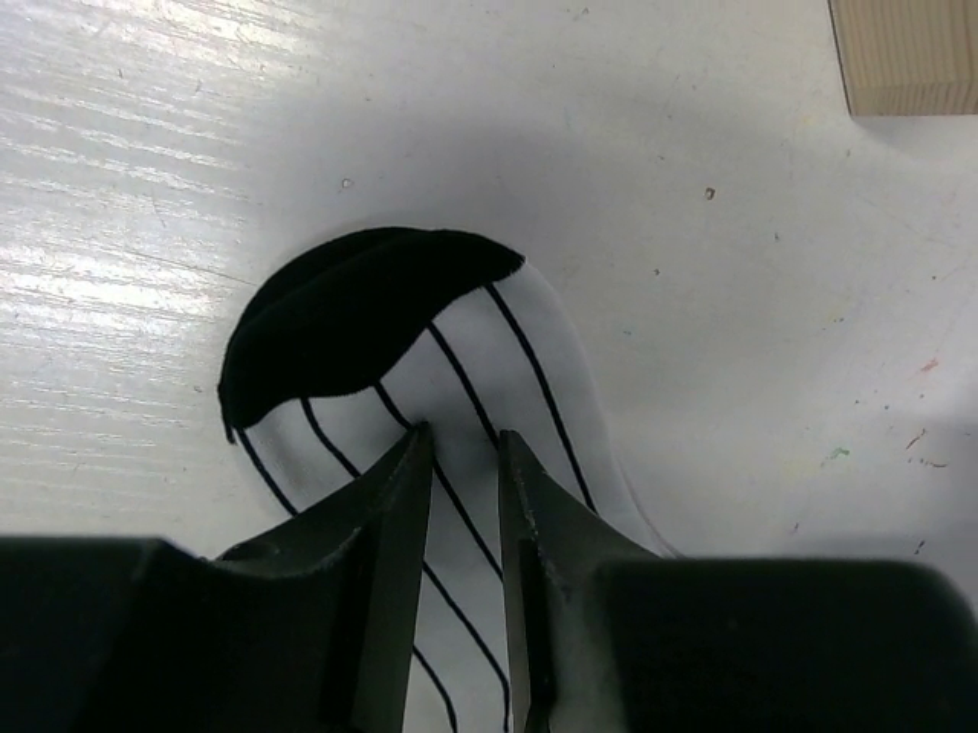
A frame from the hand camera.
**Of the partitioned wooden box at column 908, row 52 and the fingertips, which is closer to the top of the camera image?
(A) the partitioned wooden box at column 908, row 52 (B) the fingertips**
(A) the partitioned wooden box at column 908, row 52

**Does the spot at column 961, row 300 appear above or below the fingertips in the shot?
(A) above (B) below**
(A) above

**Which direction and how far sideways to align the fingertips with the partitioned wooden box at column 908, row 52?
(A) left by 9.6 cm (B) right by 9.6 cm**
(B) right by 9.6 cm

